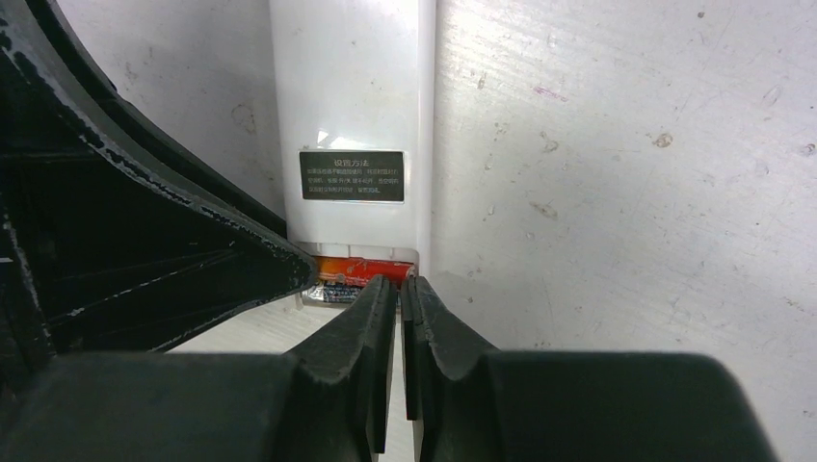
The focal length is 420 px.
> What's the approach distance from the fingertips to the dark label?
2.7 centimetres.
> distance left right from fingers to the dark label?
1.8 centimetres to the left.
